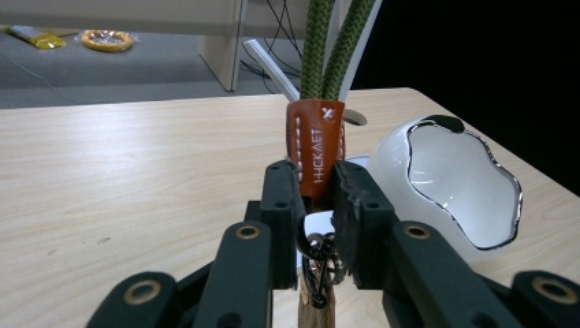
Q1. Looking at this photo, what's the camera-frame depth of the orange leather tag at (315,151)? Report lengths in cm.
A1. I'd say 10.7 centimetres.

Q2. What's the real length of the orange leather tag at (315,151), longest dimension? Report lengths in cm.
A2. Around 3.6 centimetres, longest side.

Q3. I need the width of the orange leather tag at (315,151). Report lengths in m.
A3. About 0.021 metres across.

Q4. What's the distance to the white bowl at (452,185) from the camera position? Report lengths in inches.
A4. Depth: 12.4 inches.

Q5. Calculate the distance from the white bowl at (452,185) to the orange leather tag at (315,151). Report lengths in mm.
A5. Roughly 265 millimetres in a straight line.

